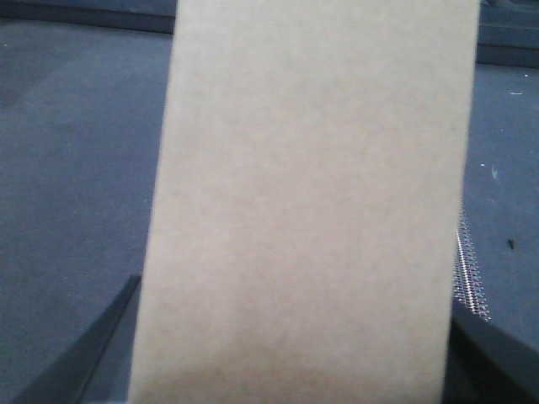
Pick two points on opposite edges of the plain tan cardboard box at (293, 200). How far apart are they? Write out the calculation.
Physical size: about 5.4 cm
Edges: (157, 187), (456, 216)
Size in pixels = sqrt((456 - 157)^2 + (216 - 187)^2) = 300 px
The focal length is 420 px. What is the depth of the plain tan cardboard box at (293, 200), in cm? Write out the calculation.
Distance from the camera = focal length * physical size / size in pixels = 420 * 5.4 / 300 = 7.6 cm
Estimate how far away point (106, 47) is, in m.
0.873
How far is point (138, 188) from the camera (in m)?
0.518
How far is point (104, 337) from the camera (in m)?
0.079
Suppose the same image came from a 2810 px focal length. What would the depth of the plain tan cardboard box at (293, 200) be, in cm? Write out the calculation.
Distance from the camera = focal length * physical size / size in pixels = 2810 * 5.4 / 300 = 50.6 cm
